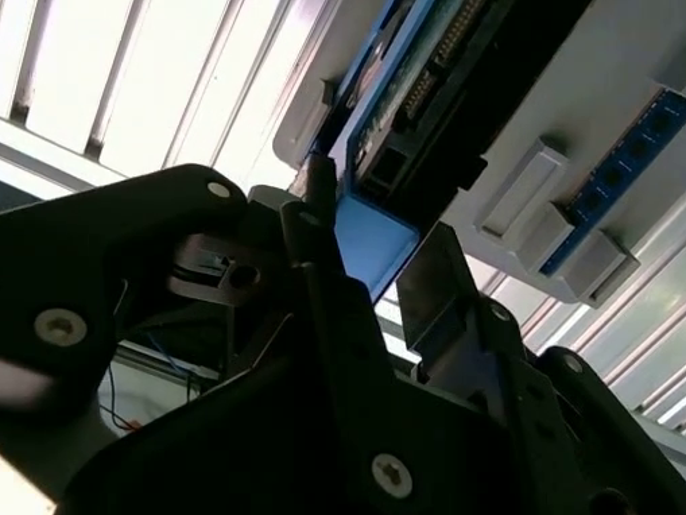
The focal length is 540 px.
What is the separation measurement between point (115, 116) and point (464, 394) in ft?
0.785

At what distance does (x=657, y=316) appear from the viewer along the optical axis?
33.2 centimetres

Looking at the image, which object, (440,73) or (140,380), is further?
(140,380)

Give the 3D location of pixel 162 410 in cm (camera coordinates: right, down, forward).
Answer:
(-43.6, 37.0, 128.1)

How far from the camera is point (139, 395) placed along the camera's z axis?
125.8cm

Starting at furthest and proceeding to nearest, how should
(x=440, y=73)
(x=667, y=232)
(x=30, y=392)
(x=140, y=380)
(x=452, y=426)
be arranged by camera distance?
(x=140, y=380), (x=667, y=232), (x=440, y=73), (x=452, y=426), (x=30, y=392)

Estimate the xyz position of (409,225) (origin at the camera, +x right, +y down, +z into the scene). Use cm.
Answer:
(1.6, -0.8, 12.8)

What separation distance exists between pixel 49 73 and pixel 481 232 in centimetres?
23.5

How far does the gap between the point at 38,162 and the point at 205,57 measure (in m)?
0.113

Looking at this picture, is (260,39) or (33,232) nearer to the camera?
(33,232)

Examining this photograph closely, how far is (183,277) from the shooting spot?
0.104 meters

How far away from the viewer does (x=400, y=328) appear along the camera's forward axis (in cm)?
33.7

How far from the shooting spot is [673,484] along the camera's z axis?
0.089 metres

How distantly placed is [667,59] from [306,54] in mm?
170

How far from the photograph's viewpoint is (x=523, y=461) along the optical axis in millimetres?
76

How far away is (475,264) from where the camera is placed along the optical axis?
31.4cm

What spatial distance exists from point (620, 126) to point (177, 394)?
3.906 ft

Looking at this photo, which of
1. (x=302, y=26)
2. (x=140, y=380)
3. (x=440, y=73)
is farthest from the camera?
(x=140, y=380)

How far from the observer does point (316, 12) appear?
244 mm

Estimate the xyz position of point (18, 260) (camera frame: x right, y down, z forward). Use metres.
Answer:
(-0.044, 0.000, 0.071)

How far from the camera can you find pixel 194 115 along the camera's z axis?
269mm
